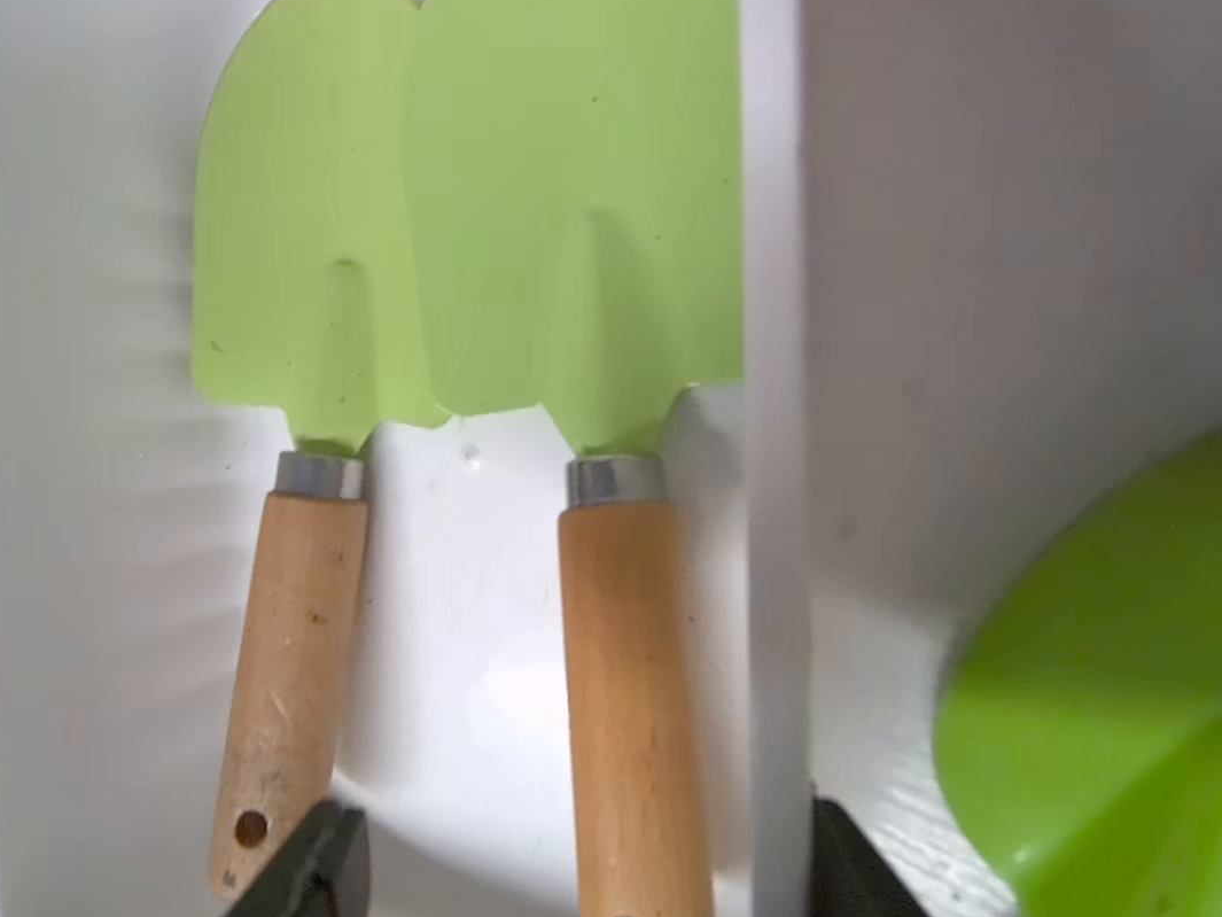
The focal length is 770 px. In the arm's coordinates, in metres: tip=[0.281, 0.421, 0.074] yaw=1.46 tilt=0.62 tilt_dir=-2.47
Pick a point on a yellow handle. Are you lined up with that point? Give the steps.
Yellow handle: pixel (635, 752)
Going straight down, the gripper lands at: (658, 730)
Error right in the picture ≈ -0.004 m
Error up in the picture ≈ -0.003 m
Picture right, in the arm's axes = (cos(yaw), sin(yaw)) = (cos(1.46), sin(1.46)) = (0.111, 0.994)
Picture up, in the arm's axes = (-sin(yaw), cos(yaw)) = (-0.994, 0.111)
Move = error right * picture right + error up * picture up = -0.004 * (0.111, 0.994) + (-0.003) * (-0.994, 0.111) = (0.003, -0.004) m
Goal = tip + move = (0.281, 0.421) + (0.003, -0.004) = (0.284, 0.417) m
Distance to move = sqrt(0.003^2 + (-0.004)^2) = 0.005 m
Lined up (within 0.02 m)? 0.005 < 0.02, so yes
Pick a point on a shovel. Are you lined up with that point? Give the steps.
Shovel: pixel (305, 293)
Going straight down, the gripper lands at: (658, 730)
Error right in the picture ≈ -0.083 m
Error up in the picture ≈ 0.068 m
Picture right, in the arm's axes = (cos(yaw), sin(yaw)) = (cos(1.46), sin(1.46)) = (0.111, 0.994)
Picture up, in the arm's axes = (-sin(yaw), cos(yaw)) = (-0.994, 0.111)
Move = error right * picture right + error up * picture up = -0.083 * (0.111, 0.994) + 0.068 * (-0.994, 0.111) = (-0.077, -0.075) m
Goal = tip + move = (0.281, 0.421) + (-0.077, -0.075) = (0.204, 0.346) m
Distance to move = sqrt((-0.077)^2 + (-0.075)^2) = 0.107 m
Lined up (within 0.02 m)? 0.107 >= 0.02, so no
